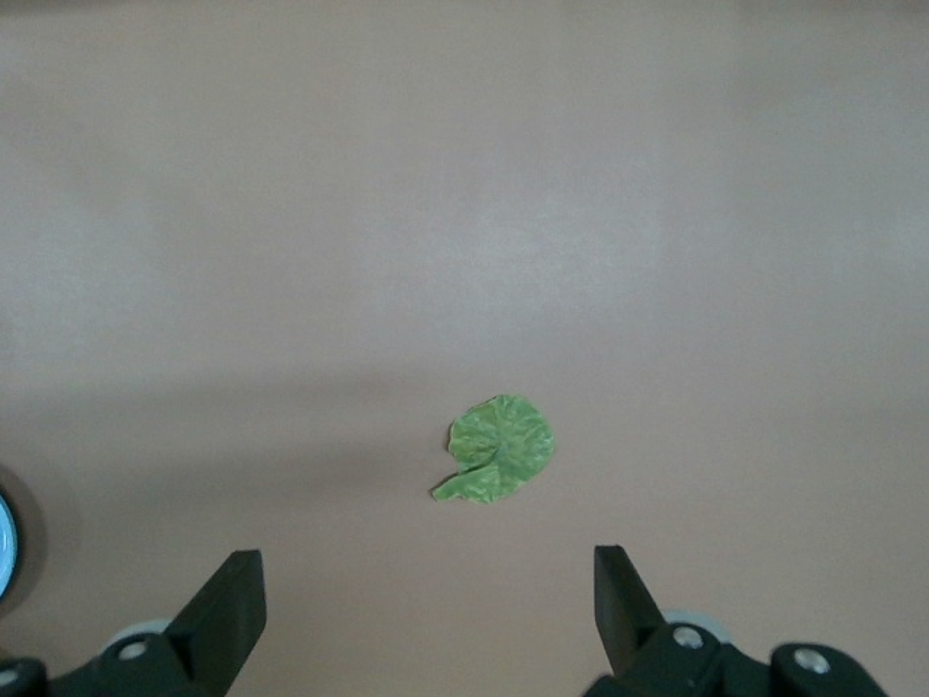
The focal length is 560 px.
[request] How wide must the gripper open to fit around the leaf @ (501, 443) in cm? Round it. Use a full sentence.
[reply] The breadth of the leaf @ (501, 443) is about 10 cm.
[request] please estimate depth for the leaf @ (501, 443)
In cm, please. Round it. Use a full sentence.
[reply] The range from the camera to the leaf @ (501, 443) is 62 cm.
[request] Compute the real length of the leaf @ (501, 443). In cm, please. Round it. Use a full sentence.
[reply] The real-world length of the leaf @ (501, 443) comes to approximately 15 cm.
